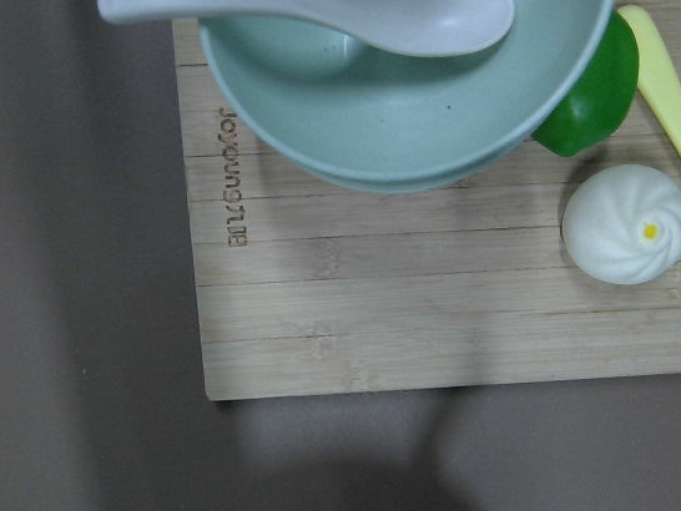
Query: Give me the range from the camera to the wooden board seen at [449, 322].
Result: About 12.2 inches
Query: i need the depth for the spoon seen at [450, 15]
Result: About 8.8 inches
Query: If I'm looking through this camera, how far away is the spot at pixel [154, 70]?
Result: About 11.8 inches
